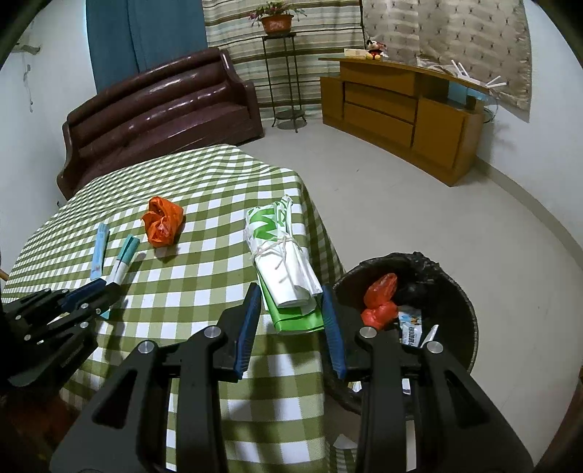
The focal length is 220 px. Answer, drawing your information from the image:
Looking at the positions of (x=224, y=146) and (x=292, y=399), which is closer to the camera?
(x=292, y=399)

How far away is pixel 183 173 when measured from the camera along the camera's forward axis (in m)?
0.331

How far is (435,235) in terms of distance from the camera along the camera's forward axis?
850 mm

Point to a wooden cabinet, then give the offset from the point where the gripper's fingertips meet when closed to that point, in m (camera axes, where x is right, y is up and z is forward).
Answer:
(400,108), offset (0.652, 0.797, 0.948)

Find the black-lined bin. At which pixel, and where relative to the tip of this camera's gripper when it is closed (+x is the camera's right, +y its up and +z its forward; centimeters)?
(459, 293), offset (20.9, -3.7, 8.8)

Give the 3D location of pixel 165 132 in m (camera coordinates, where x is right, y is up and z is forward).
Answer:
(-0.970, 0.792, 1.391)

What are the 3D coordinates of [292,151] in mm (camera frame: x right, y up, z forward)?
(1, 584, 1499)

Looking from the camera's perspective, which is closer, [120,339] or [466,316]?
[120,339]

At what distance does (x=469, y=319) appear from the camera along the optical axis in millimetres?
194

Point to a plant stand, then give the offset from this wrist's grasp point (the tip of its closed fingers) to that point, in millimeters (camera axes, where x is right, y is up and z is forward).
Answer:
(284, 73), offset (-66, 1450, 1455)

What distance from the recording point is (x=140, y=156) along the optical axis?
4.183 ft

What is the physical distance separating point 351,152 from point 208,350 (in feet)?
5.002

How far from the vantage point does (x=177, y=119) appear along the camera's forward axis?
1.535 meters

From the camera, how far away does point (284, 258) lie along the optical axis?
0.114 meters

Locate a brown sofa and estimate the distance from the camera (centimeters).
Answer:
(160,108), 148.3 centimeters

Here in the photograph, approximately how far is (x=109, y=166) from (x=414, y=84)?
2011mm

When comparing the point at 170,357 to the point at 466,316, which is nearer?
the point at 170,357

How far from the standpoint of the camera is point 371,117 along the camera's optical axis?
4.373 ft

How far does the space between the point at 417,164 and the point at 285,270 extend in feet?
4.688

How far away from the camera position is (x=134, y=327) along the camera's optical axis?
0.137 m

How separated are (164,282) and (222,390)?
107 mm

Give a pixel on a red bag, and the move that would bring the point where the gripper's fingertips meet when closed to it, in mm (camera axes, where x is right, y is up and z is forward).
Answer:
(381, 302), offset (117, -52, 143)
